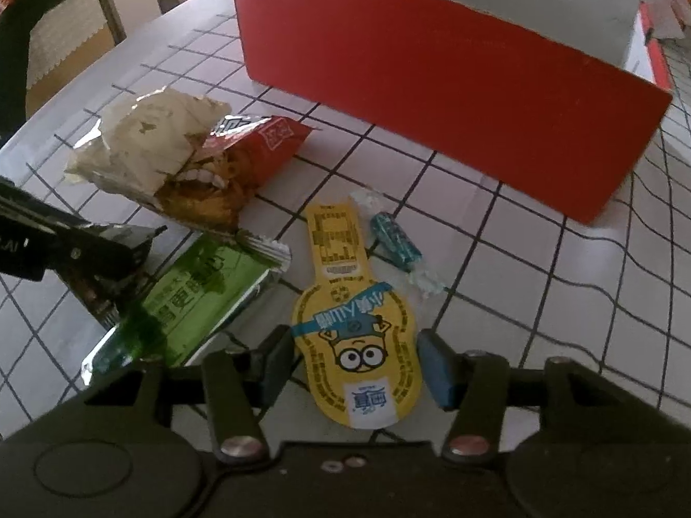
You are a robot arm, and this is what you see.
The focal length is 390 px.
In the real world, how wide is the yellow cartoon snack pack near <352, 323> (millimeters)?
47 mm
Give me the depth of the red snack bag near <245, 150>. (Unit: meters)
0.189 m
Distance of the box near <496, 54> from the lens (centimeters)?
16.0 cm
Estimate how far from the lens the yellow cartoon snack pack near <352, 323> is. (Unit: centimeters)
14.7 cm
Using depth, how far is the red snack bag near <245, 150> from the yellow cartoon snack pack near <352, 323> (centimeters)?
10.5 cm
